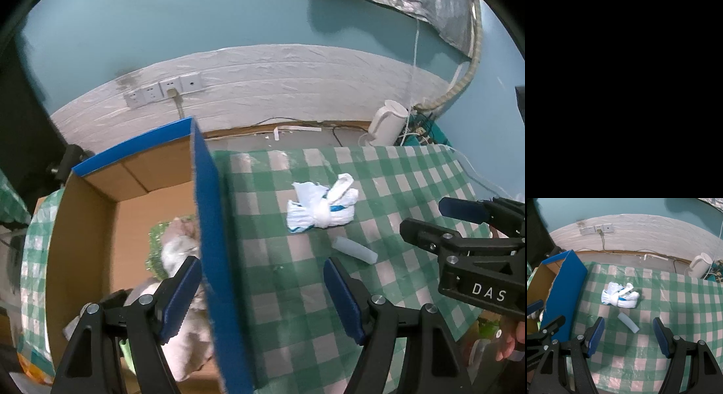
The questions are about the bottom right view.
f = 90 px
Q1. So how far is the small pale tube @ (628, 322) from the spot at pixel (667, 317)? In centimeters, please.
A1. 11.6 cm

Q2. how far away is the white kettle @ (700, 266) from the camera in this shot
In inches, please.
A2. 20.3 in

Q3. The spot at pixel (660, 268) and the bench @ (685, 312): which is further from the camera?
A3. the spot at pixel (660, 268)

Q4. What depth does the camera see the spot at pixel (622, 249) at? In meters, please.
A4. 0.831 m

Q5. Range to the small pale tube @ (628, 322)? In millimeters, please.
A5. 241 mm

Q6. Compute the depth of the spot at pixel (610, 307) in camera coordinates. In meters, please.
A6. 0.270 m

